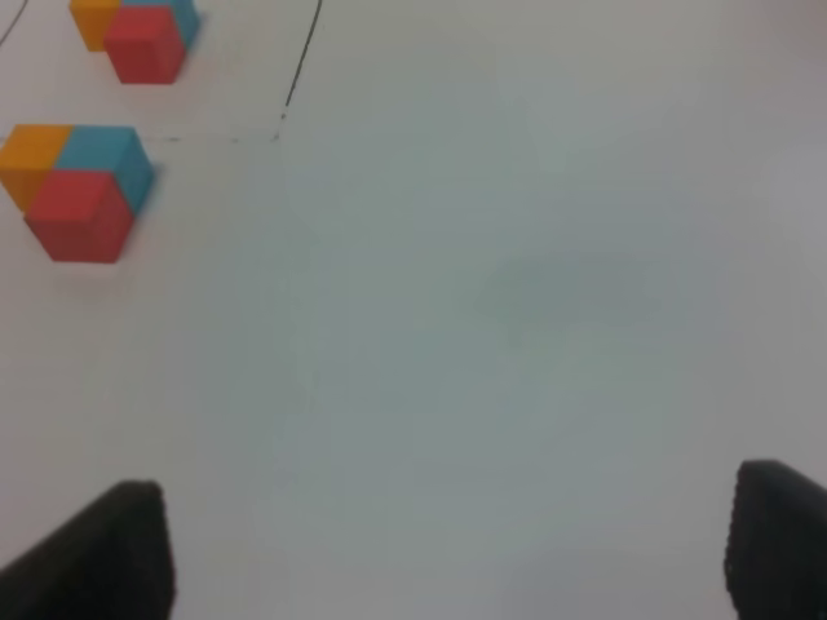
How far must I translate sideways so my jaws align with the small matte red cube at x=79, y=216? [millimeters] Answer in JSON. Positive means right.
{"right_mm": -176}
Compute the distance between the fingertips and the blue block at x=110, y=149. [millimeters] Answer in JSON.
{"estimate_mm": 411}
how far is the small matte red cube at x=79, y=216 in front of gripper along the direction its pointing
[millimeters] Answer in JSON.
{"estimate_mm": 326}
